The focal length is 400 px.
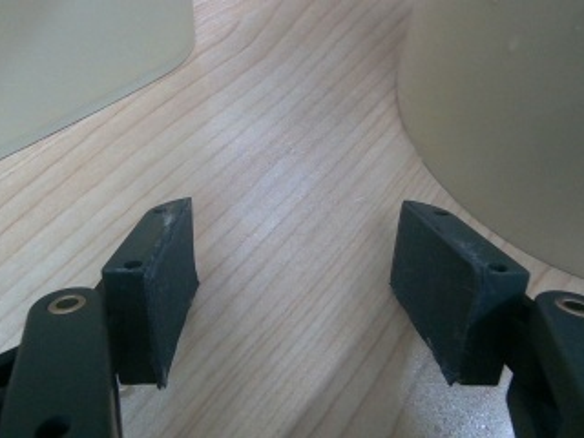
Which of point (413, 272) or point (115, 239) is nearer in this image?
point (413, 272)

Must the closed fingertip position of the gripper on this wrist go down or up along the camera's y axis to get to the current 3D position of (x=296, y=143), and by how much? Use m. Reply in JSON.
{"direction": "up", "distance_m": 0.034}

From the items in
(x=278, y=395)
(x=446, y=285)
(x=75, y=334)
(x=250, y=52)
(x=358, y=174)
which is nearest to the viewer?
(x=75, y=334)

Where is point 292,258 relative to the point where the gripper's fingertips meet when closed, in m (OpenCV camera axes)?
(0.000, 0.004, 0.006)

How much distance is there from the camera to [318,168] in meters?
0.14

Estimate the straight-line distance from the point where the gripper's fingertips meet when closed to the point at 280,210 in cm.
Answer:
1.7

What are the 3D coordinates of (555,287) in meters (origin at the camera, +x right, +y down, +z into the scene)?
(0.078, 0.020, 0.124)

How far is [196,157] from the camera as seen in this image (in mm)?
134

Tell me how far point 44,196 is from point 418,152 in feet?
0.41

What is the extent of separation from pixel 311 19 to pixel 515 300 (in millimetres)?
144

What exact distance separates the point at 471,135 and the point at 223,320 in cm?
8.7

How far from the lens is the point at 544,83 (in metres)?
0.09

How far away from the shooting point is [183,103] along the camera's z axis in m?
0.14

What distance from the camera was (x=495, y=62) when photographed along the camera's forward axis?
3.88 inches

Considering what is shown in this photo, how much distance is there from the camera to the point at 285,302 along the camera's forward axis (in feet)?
0.37

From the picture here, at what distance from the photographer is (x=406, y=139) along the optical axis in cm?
14.4

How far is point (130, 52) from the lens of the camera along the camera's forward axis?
0.432 feet

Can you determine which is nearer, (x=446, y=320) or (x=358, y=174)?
(x=446, y=320)

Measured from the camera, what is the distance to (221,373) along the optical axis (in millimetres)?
103

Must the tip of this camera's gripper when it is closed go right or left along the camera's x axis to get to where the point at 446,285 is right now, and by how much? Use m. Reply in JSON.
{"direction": "right", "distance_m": 0.030}

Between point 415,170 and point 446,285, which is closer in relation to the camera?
point 446,285

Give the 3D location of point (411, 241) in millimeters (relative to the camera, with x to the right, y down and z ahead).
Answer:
(27, 5, 92)

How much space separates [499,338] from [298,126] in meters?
0.09

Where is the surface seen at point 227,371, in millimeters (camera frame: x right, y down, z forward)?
(-17, 40, 103)

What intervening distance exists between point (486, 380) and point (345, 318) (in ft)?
0.13

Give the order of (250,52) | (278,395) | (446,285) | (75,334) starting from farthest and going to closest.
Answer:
1. (250,52)
2. (278,395)
3. (446,285)
4. (75,334)

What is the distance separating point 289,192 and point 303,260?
0.02 metres
